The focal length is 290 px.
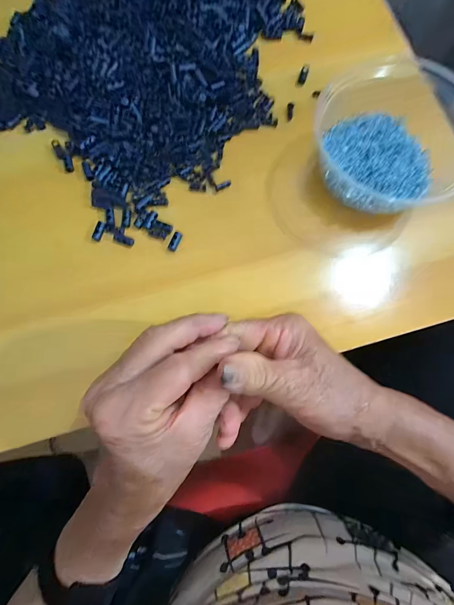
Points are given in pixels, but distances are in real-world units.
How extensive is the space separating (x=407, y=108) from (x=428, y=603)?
44.6 cm

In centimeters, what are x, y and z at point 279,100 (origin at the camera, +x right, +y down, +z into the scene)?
(5.4, -21.0, 30.6)

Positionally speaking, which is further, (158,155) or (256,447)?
(256,447)

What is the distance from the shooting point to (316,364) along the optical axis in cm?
18.1

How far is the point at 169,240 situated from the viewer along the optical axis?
277mm

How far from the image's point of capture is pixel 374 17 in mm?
322

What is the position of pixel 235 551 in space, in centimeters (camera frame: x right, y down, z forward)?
(0.7, 22.2, 26.3)

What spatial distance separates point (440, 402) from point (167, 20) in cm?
53.6

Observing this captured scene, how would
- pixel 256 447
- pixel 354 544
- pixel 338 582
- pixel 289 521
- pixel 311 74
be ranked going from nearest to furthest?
pixel 338 582 → pixel 354 544 → pixel 289 521 → pixel 311 74 → pixel 256 447

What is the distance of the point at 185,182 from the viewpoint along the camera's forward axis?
288mm

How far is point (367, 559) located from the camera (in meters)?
0.25

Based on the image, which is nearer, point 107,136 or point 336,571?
point 336,571

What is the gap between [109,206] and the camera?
281 mm

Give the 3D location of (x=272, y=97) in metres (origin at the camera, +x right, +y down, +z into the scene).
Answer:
(0.047, -0.214, 0.306)

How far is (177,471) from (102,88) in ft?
1.15

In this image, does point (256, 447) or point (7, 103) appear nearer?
point (7, 103)

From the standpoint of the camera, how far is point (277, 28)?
325 mm

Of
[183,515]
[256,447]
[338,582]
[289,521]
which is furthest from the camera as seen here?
[256,447]

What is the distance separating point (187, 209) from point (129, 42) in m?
0.19

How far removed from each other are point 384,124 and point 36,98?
34.2 centimetres

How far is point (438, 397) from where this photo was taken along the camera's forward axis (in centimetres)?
36.6

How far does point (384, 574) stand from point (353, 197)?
12.54 inches

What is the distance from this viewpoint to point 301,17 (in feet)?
1.08
